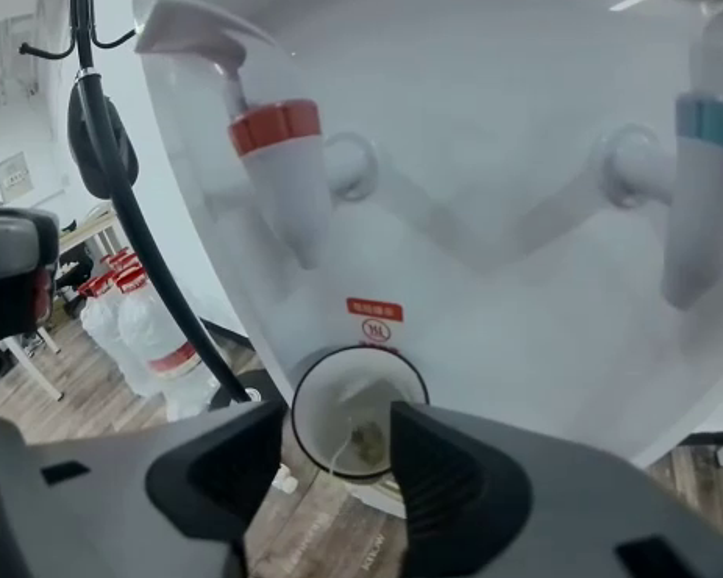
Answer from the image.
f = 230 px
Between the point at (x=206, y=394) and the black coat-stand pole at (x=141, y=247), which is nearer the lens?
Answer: The black coat-stand pole at (x=141, y=247).
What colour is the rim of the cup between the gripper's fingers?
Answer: Black
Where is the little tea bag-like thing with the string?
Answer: It is inside the cup, with its string hanging over the rim.
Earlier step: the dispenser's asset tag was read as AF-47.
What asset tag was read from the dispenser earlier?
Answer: The dispenser's asset tag was read as AF-47.
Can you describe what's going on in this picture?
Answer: A gripper with dark fingertips is holding a white cup with something like a tea bag inside, close to a white water dispenser with two taps. To the left are a dark pole with hooks and several large clear bottles standing on a wood-look floor.
